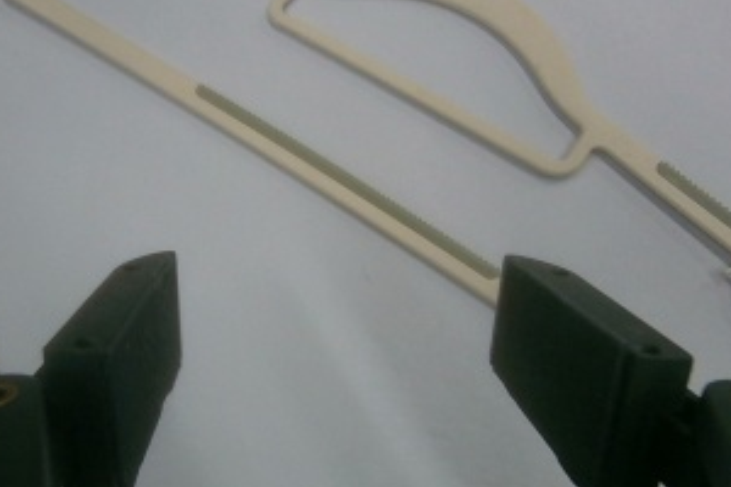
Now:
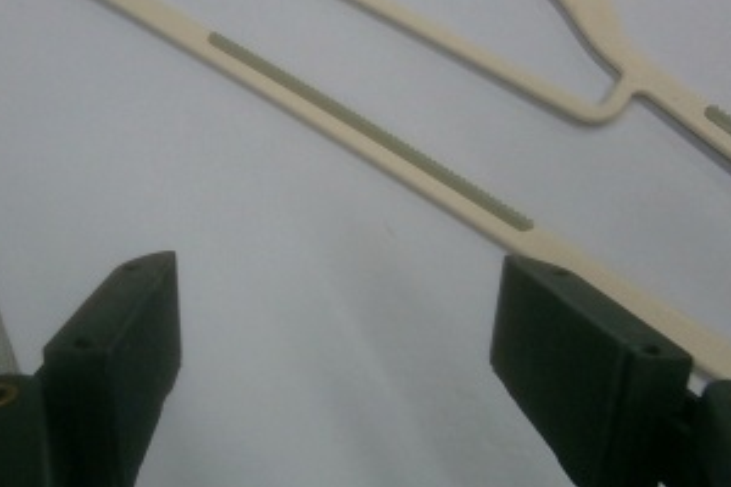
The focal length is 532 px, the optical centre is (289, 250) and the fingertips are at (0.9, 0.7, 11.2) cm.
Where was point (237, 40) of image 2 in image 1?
[223, 92]
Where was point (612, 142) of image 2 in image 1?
[573, 194]
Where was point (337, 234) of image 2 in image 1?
[314, 272]
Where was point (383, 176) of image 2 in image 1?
[357, 220]
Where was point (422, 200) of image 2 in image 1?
[393, 243]
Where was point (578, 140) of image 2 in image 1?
[542, 191]
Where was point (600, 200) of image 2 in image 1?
[562, 249]
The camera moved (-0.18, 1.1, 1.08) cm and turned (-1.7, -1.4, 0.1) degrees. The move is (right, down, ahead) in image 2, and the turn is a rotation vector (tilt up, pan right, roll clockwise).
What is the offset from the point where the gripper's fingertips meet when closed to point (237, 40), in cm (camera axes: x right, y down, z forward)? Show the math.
Match in image 1: (223, 92)
Lens distortion: small
Without the rotation = (223, 92) rotated by (1.7, 1.4, -0.1) degrees = (235, 75)
Parallax in y = 75 - 40 = 35 px
Pixels from centre = 75 - 250 = -175 px
Depth = (focal length × move down - pixels from centre × move ahead) / parallax = (532 × 1.1 - (-175) × 1.08) / 35 = (585.2 - (-189)) / 35 = 774.2 / 35 = 22.1 cm
Right of the camera = (x - centre x) × depth / focal length = (237 - 289) × 22.1 / 532 = -2.2 cm
Down from the camera = (y - centre y) × depth / focal length = (40 - 250) × 22.1 / 532 = -8.7 cm
Offset = (right, down, depth) - fingertips = (-2.2, -8.7, 22.1) - (0.9, 0.7, 11.2) = (-3.1, -9.4, 10.9) cm
If I closed now, would that point be between the fingertips? no
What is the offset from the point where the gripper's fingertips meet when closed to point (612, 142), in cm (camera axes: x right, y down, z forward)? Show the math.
Match in image 1: (573, 194)
Lens distortion: small
Without the rotation = (573, 194) rotated by (1.7, 1.4, -0.1) degrees = (591, 177)
Parallax in y = 177 - 142 = 35 px
Pixels from centre = 177 - 250 = -73 px
Depth = (focal length × move down - pixels from centre × move ahead) / parallax = (532 × 1.1 - (-73) × 1.08) / 35 = (585.2 - (-78.84)) / 35 = 664.04 / 35 = 19.0 cm
Right of the camera ≈ 11.7 cm
Down from the camera ≈ -3.9 cm
Offset = (right, down, depth) - fingertips = (11.7, -3.9, 19.0) - (0.9, 0.7, 11.2) = (10.8, -4.6, 7.8) cm
If I closed now, would that point be between the fingertips? no
